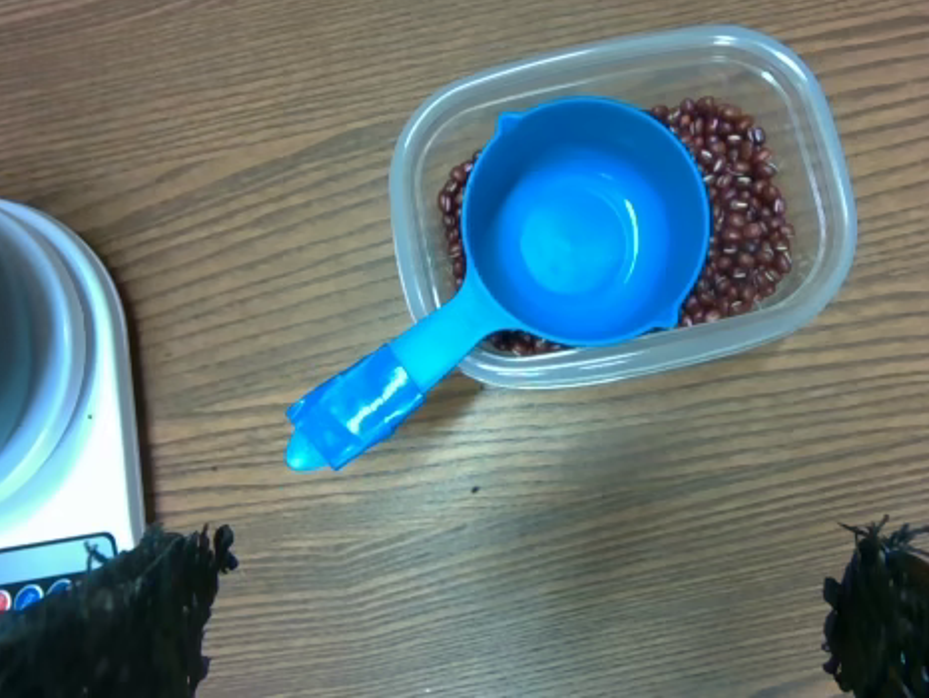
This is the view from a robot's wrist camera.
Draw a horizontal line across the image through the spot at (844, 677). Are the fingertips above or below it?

Above.

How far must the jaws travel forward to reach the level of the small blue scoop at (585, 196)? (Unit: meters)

~0.191 meters.

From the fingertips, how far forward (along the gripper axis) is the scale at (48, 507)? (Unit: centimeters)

~14.8 centimeters.

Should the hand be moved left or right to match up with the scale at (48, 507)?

Left.

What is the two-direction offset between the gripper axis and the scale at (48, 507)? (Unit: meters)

0.211 meters left; 0.112 meters down.

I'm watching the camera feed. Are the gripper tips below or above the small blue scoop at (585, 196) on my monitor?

Below.

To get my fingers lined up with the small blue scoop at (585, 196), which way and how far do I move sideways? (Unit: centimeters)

2.0 centimeters right.

